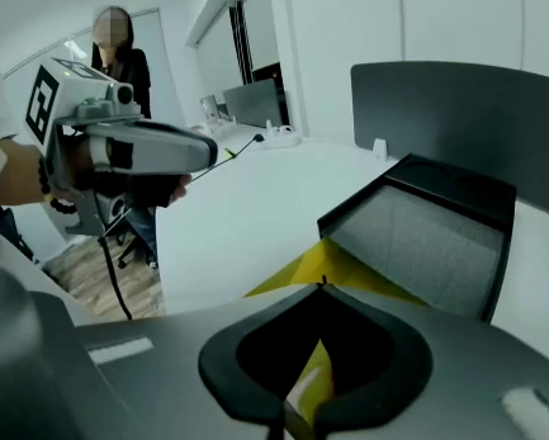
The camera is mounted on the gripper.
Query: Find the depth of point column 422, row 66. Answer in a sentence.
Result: It's about 0.226 metres away.
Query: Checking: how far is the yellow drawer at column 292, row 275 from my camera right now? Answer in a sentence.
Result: It's 0.242 metres away.
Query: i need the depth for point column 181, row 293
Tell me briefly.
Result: 0.300 metres.
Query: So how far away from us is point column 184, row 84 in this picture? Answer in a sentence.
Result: I'd estimate 2.222 metres.
